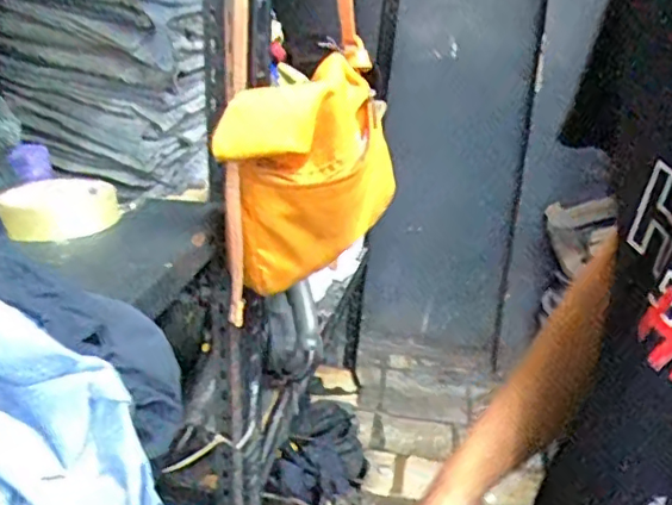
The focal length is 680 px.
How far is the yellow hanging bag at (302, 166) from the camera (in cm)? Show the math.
Opposite edges: (240, 90), (289, 288)
Actual span ~ 17.6 cm
Apparent span = sqrt((289 - 240)**2 + (288 - 90)**2) = 204 px
Depth = focal length * actual span / apparent span = 680 * 17.6 / 204 = 58.7 cm
